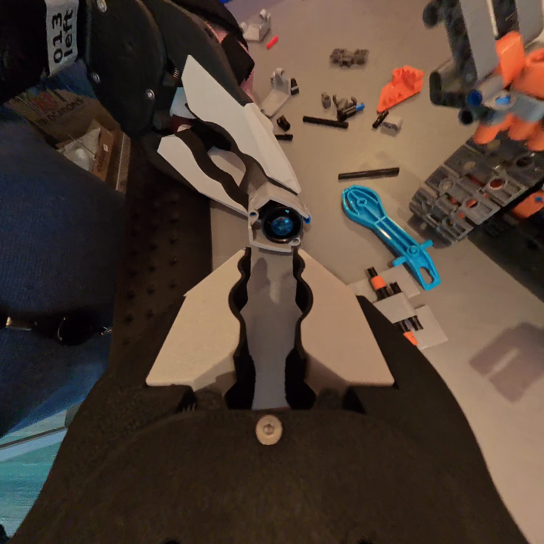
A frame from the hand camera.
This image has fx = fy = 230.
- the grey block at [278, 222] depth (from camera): 16.5 centimeters
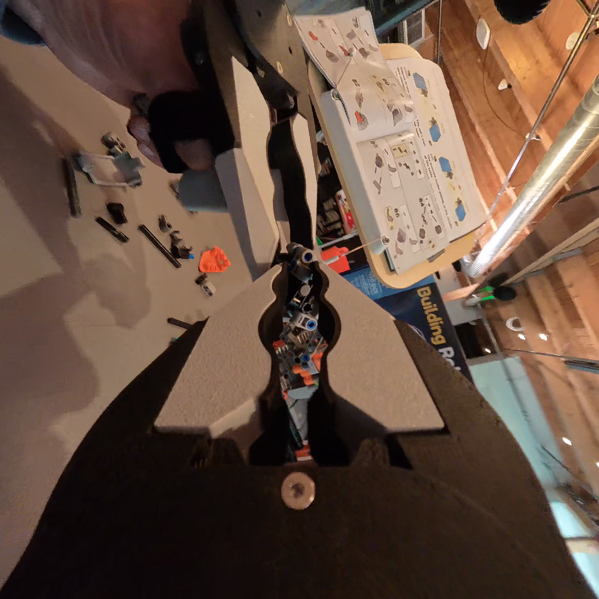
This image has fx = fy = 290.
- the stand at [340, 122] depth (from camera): 35.0 centimeters
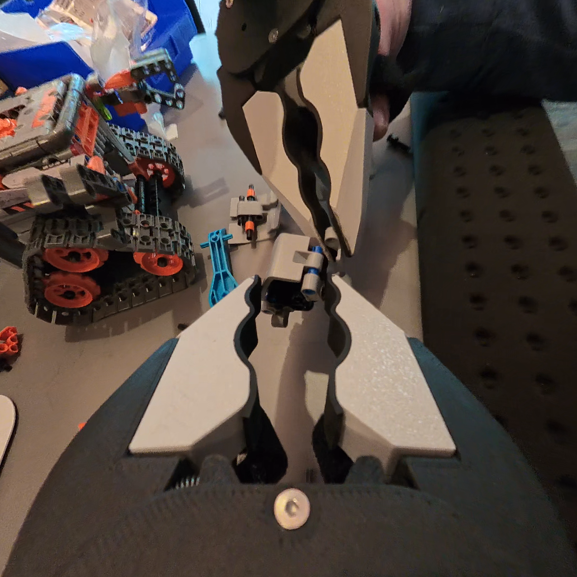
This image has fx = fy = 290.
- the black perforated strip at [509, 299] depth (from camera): 15.8 centimeters
